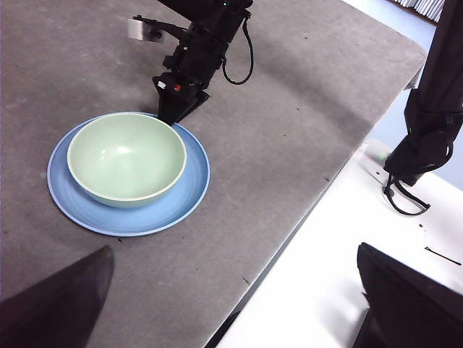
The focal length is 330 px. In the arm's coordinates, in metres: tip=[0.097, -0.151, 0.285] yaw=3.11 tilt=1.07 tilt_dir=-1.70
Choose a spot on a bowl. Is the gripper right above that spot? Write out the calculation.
Bowl: pixel (126, 155)
Going straight down, the gripper lands: below the image
Offset right in the image ≈ -0.115 m
Offset up in the image ≈ 0.264 m
Image right, in the arm's axes = (cos(yaw), sin(yaw)) = (cos(3.11), sin(3.11)) = (-1.000, 0.032)
Image up, in the arm's axes = (-sin(yaw), cos(yaw)) = (-0.032, -1.000)
Move = offset right × image right + offset up × image up = -0.115 × (-1.000, 0.032) + 0.264 × (-0.032, -1.000) = (0.107, -0.268) m
New position = tip + move = (0.097, -0.151) + (0.107, -0.268) = (0.204, -0.419) m
Length of the move = √(0.107² + (-0.268)²) = 0.289 m
Lined up (within 0.02 m)? 0.289 ≥ 0.02, so no
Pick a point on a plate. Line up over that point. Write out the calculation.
Plate: pixel (181, 204)
Going straight down, the gripper lands: below the image
Offset right in the image ≈ -0.030 m
Offset up in the image ≈ 0.194 m
Image right, in the arm's axes = (cos(yaw), sin(yaw)) = (cos(3.11), sin(3.11)) = (-1.000, 0.032)
Image up, in the arm's axes = (-sin(yaw), cos(yaw)) = (-0.032, -1.000)
Move = offset right × image right + offset up × image up = -0.030 × (-1.000, 0.032) + 0.194 × (-0.032, -1.000) = (0.024, -0.195) m
New position = tip + move = (0.097, -0.151) + (0.024, -0.195) = (0.121, -0.346) m
Length of the move = √(0.024² + (-0.195)²) = 0.196 m
Lined up to begin with (within 0.02 m)? 0.196 ≥ 0.02, so no
